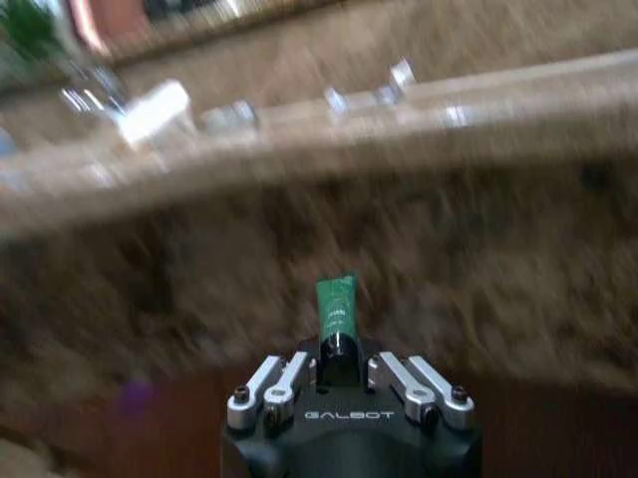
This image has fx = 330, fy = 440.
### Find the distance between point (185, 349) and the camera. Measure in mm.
Maybe 422 mm.

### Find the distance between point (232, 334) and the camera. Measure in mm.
Maybe 425 mm.

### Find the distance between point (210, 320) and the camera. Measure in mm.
Maybe 413 mm.

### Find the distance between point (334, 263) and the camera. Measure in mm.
Maybe 368 mm.

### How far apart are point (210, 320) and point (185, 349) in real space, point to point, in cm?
They're about 4.7 cm apart.

